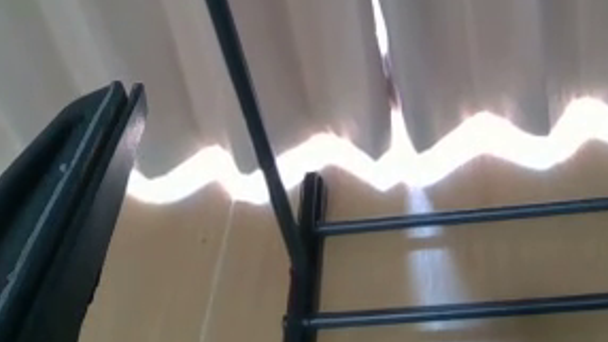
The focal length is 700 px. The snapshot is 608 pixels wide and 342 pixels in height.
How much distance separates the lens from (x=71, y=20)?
110.1 centimetres

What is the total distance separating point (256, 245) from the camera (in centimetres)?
110.7

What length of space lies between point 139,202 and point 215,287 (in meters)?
0.27

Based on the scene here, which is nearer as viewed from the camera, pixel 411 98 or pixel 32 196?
pixel 32 196

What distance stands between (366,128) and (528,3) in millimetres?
332

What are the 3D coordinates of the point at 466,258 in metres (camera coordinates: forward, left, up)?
(0.999, -0.235, -0.126)

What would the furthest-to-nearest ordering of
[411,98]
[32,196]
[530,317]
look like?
[411,98], [530,317], [32,196]

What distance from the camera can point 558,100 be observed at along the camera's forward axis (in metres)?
1.09

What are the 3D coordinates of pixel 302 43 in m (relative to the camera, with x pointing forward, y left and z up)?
(1.110, 0.002, 0.205)

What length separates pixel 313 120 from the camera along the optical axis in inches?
47.55

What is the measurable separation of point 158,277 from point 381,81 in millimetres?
466

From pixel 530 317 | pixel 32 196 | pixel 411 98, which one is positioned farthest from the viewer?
pixel 411 98

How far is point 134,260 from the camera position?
114.8 cm

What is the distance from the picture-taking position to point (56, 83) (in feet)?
3.92

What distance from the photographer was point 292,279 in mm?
1008

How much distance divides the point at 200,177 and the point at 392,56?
1.366ft

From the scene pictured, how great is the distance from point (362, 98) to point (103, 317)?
1.711 feet

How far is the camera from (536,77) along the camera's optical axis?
1.05m

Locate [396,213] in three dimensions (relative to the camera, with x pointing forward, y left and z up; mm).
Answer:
(1098, -146, -67)

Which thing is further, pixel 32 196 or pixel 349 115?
pixel 349 115

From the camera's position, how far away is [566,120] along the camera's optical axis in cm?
110.9

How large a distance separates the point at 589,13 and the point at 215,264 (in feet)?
2.25
